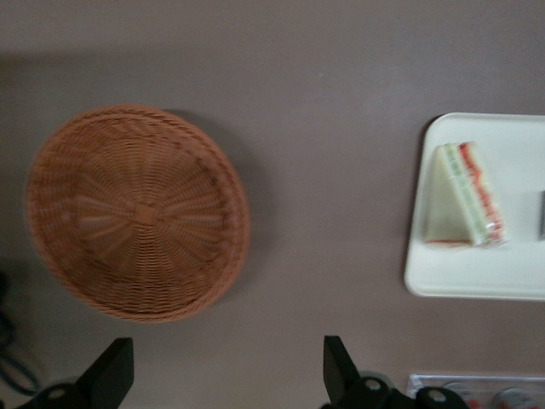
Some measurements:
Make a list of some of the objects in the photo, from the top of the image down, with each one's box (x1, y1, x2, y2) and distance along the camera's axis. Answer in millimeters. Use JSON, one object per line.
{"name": "brown wicker basket", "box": [26, 105, 250, 321], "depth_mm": 473}
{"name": "white tray", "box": [405, 112, 545, 300], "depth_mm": 451}
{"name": "sandwich", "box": [425, 142, 506, 246], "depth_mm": 394}

